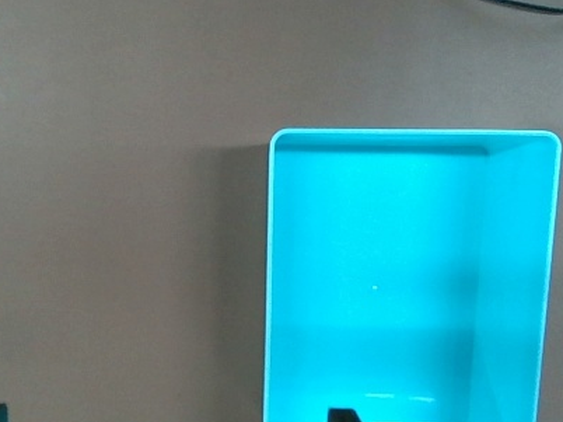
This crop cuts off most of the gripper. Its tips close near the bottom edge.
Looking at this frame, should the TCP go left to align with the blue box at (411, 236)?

no

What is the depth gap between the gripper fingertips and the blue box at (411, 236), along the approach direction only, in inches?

15.4

